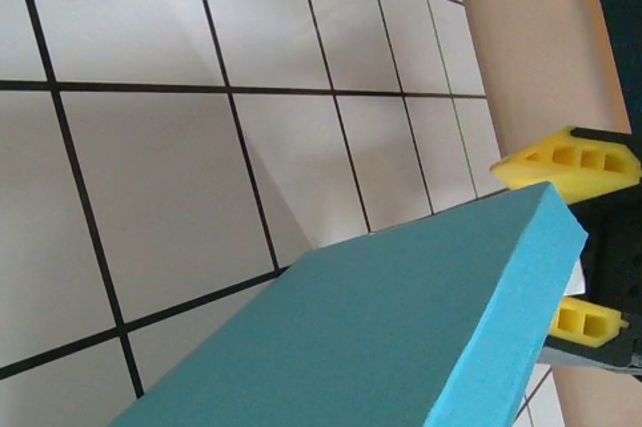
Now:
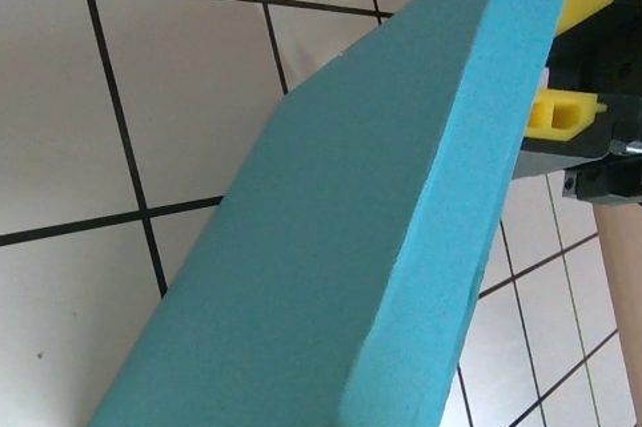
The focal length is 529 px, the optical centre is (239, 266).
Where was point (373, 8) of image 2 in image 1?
[328, 86]
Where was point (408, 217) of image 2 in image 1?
[426, 396]
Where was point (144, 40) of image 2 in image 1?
[113, 145]
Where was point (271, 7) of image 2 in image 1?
[235, 96]
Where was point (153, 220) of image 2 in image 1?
[131, 334]
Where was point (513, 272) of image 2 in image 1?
hidden
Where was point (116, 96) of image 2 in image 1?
[87, 208]
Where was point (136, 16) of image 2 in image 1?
[104, 120]
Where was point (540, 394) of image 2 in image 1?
out of view
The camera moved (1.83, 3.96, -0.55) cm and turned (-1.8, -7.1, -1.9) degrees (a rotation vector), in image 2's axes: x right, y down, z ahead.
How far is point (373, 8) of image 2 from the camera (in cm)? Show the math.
In image 1: (328, 86)
Lens distortion: small
With the camera's turn undone = (328, 86) rotated by (1.8, 7.1, 1.9) degrees = (405, 66)
Parallax in y = 66 − 8 = 58 px
Pixels from centre = 66 − 266 = -200 px
Depth = (focal length × move down − pixels from centre × move ahead) ÷ parallax = (529 × 3.96 − (-200) × (-0.55)) ÷ 58 = (2094.84 − 110) ÷ 58 = 1984.84 ÷ 58 = 34.2 cm
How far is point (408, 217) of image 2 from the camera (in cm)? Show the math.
In image 1: (426, 396)
Lens distortion: small
With the camera's turn undone = (426, 396) rotated by (1.8, 7.1, 1.9) degrees = (497, 392)
Parallax in y = 392 − 217 = 175 px
Pixels from centre = 392 − 266 = 126 px
Depth = (focal length × move down − pixels from centre × move ahead) ÷ parallax = (529 × 3.96 − 126 × (-0.55)) ÷ 175 = (2094.84 − (-69.3)) ÷ 175 = 2164.14 ÷ 175 = 12.4 cm
